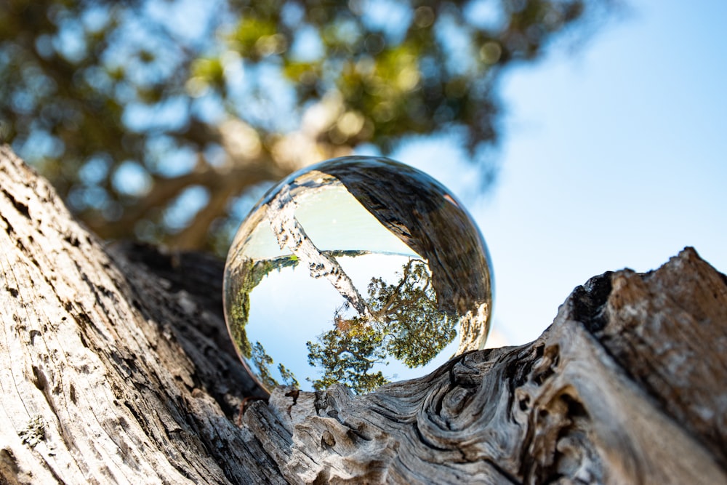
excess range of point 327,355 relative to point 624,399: 70 mm
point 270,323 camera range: 267 mm
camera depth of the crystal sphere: 255 mm
